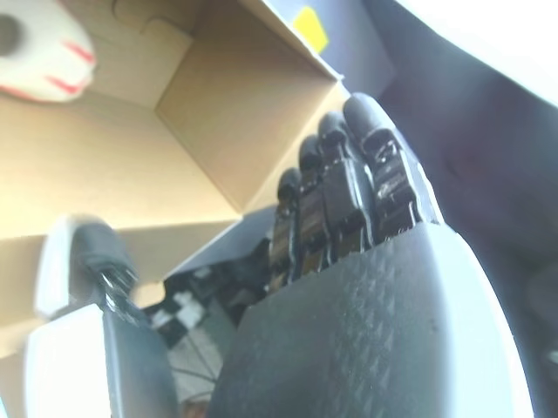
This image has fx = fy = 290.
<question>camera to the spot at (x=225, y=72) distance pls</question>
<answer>I'd estimate 27.3 cm.</answer>
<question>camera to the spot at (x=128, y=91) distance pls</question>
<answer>I'd estimate 28.9 cm.</answer>
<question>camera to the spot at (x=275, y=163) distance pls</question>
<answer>I'd estimate 24.8 cm.</answer>
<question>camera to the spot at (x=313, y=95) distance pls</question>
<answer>I'd estimate 22.7 cm.</answer>
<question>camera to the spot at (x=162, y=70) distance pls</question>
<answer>I'd estimate 29.6 cm.</answer>
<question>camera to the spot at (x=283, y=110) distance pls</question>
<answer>I'd estimate 24.2 cm.</answer>
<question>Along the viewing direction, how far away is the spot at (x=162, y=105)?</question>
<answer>Estimated at 31.7 cm.</answer>
